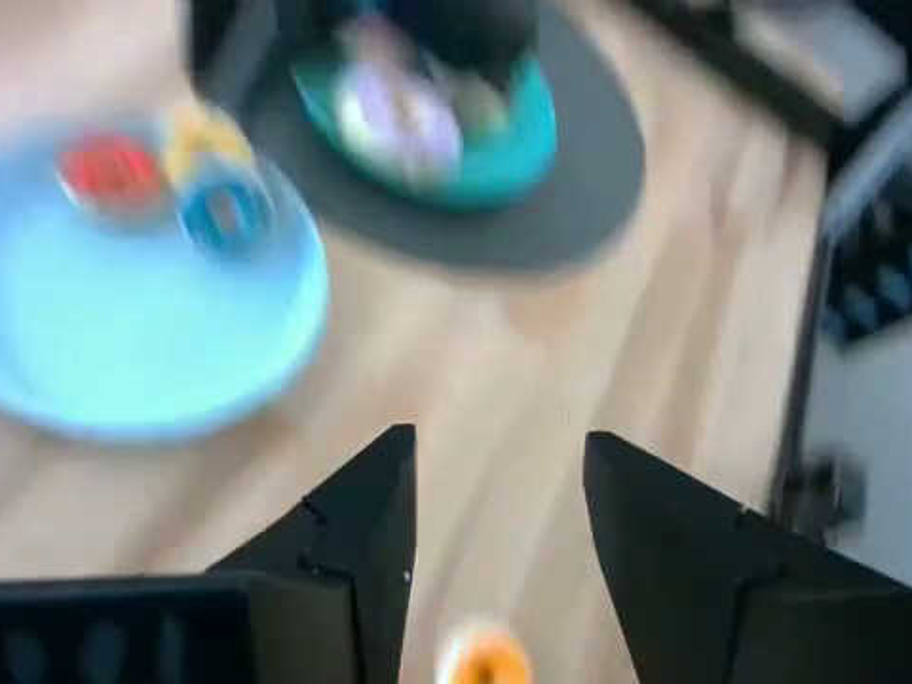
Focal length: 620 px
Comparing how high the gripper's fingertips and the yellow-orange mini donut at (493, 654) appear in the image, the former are higher.
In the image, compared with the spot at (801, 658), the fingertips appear higher.
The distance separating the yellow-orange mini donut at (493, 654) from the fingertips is 22 cm.
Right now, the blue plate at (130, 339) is 26 cm from the gripper tips.
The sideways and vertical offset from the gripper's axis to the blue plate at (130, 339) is 17 cm left and 5 cm down.
